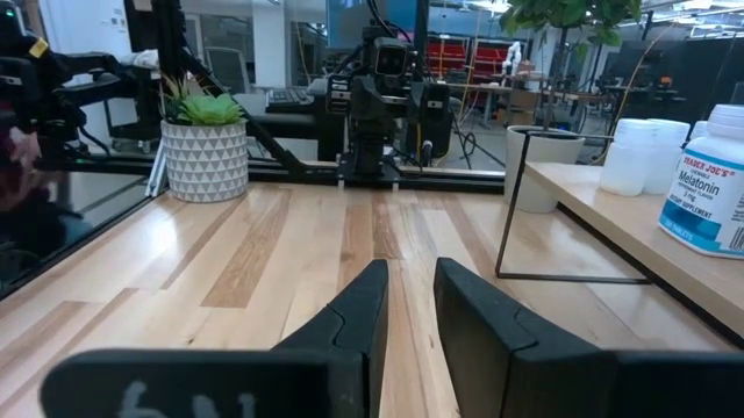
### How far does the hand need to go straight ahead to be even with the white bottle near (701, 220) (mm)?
I'd say 122 millimeters.

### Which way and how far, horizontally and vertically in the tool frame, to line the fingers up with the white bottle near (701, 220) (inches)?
Go 7.5 inches right and 1.2 inches down.

